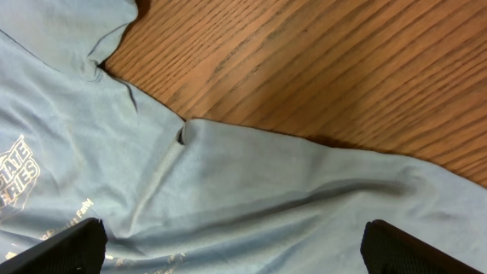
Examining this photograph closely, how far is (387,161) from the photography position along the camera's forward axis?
0.207 m

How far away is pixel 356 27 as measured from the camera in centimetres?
18.7

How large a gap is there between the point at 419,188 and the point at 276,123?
117 millimetres

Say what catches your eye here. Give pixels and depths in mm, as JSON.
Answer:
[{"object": "wooden table", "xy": [347, 57], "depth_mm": 193}]

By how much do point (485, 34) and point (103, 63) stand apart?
26.8 centimetres

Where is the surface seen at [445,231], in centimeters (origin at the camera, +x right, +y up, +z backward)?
(15.4, -7.2, -21.6)

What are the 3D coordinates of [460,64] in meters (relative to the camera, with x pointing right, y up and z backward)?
(0.144, 0.048, -0.186)

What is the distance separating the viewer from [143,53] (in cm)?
20.7

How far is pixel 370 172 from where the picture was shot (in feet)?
0.691

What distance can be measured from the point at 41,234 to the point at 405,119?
33.3cm

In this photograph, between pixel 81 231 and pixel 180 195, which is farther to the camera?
pixel 180 195

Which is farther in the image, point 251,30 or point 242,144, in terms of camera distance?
point 242,144

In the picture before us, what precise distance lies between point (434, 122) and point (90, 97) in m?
0.260

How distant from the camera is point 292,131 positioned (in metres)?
0.210

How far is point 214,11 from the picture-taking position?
194mm

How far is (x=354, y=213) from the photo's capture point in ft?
0.722

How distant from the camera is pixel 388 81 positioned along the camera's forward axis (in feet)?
0.637

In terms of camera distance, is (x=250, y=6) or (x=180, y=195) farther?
(x=180, y=195)
